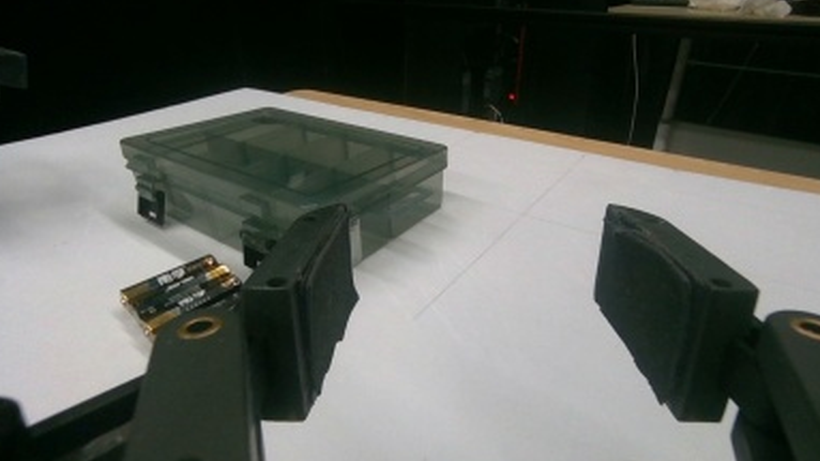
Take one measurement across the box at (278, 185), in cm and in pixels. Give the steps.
Actual size ≈ 20.7 cm
Endpoints: (137, 192), (441, 179)
Size in pixels = √((441 − 137)² + (192 − 179)²) = 304 px
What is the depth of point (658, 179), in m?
0.39
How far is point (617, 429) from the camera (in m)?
0.18
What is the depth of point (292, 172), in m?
0.33
